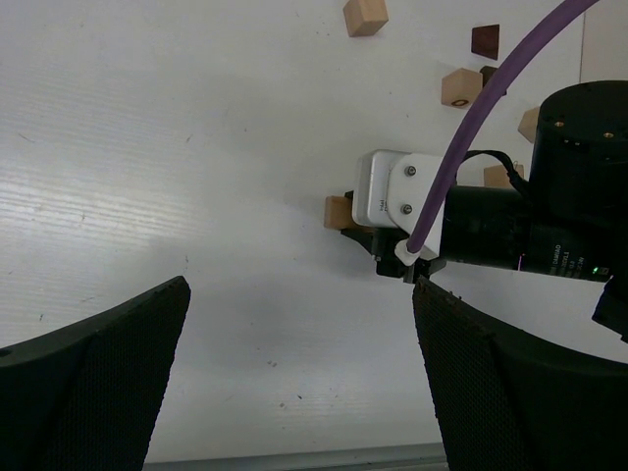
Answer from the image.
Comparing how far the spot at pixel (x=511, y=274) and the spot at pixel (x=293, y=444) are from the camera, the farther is the spot at pixel (x=511, y=274).
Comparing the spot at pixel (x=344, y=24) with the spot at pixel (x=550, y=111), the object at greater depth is the spot at pixel (x=344, y=24).
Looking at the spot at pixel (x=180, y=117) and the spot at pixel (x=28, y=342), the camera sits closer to the spot at pixel (x=28, y=342).
